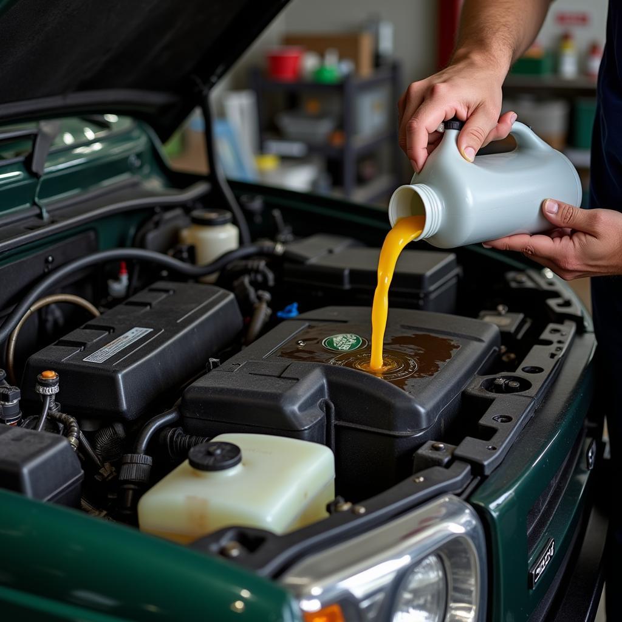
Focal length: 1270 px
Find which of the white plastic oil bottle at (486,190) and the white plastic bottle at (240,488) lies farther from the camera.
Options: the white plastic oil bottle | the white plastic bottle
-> the white plastic oil bottle
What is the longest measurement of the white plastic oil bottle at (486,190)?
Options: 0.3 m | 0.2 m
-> 0.3 m
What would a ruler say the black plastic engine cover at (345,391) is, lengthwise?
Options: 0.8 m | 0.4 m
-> 0.4 m
